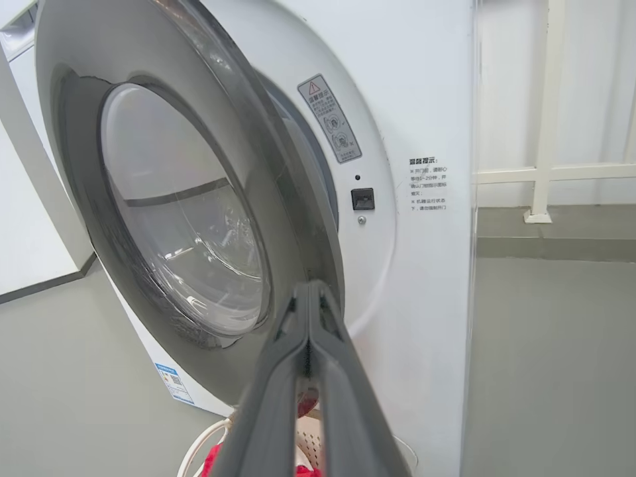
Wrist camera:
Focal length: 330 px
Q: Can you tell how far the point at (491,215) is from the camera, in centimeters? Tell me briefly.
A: The point at (491,215) lies at roughly 121.2 centimeters from the camera.
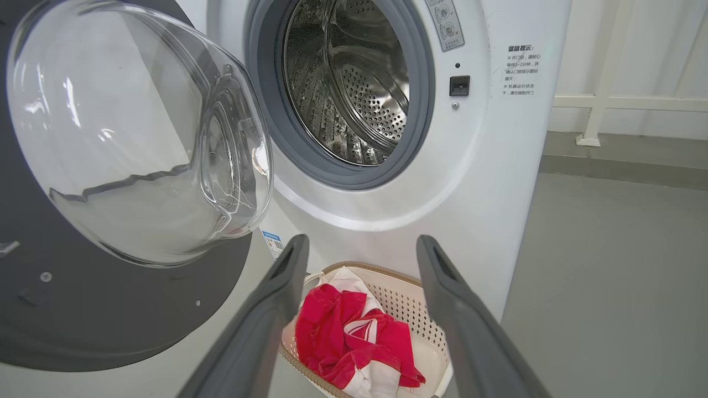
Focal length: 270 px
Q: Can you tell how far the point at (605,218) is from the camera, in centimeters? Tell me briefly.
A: The point at (605,218) lies at roughly 77.5 centimeters from the camera.
